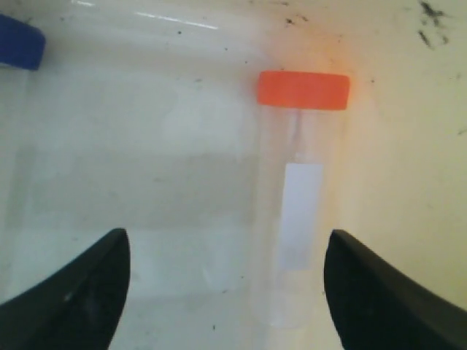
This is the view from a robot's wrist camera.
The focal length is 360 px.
Input: distance gripper fingertips→the orange-red cap at (303, 90) (millimetres)? No need to be exact. Number only.
Output: 64
